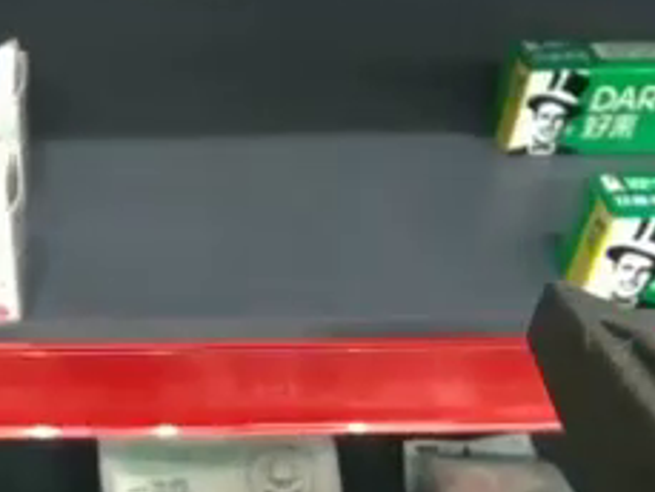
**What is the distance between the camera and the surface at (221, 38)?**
52.6 cm.

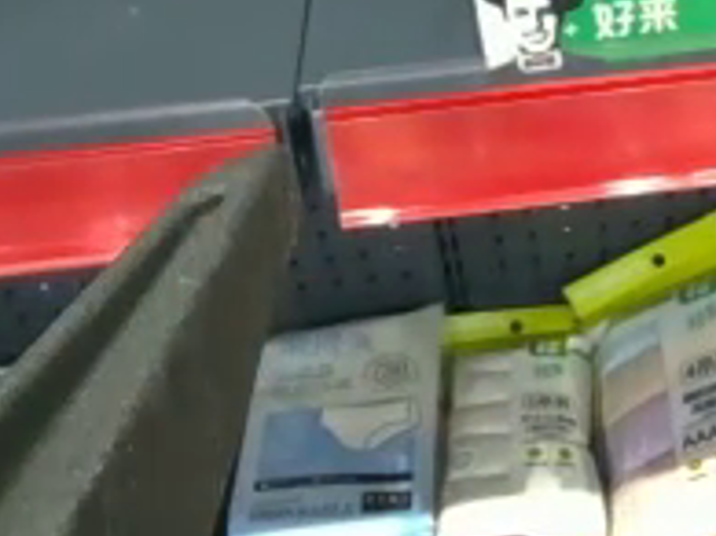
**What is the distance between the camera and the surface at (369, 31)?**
42.5 cm.

